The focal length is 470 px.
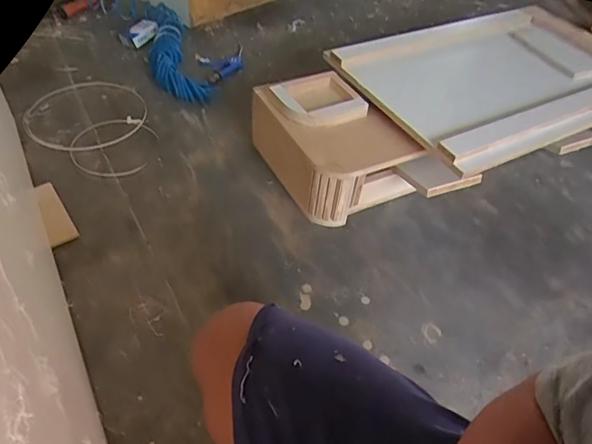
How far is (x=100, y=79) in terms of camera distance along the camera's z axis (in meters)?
1.419

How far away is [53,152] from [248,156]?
0.482 metres

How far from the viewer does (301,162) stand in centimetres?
101.8

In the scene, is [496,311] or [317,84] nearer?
[496,311]

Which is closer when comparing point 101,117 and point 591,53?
point 591,53

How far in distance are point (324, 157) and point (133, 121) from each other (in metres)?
0.579

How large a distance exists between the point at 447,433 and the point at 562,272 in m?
0.740

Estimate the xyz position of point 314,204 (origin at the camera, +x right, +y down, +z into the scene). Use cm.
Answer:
(4.0, -3.8, 103.4)

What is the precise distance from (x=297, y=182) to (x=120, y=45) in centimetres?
89.9

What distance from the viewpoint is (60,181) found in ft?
3.594

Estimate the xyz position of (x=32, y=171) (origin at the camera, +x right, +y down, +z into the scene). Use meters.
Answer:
(-0.630, -0.120, 1.128)

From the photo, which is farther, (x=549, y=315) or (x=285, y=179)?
(x=285, y=179)

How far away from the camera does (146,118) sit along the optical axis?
126.9cm

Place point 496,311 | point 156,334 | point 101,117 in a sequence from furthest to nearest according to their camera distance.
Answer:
point 101,117
point 496,311
point 156,334

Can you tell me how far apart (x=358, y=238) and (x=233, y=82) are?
29.00 inches

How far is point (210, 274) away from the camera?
3.083 feet

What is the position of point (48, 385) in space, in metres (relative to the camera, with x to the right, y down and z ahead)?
(-0.226, 0.149, 0.430)

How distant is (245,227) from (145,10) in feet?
3.681

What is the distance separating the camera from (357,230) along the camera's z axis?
1084 millimetres

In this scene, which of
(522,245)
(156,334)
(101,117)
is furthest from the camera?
(101,117)

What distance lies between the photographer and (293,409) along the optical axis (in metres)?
0.437

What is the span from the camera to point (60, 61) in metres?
1.467

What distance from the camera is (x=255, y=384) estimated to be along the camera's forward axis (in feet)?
1.493
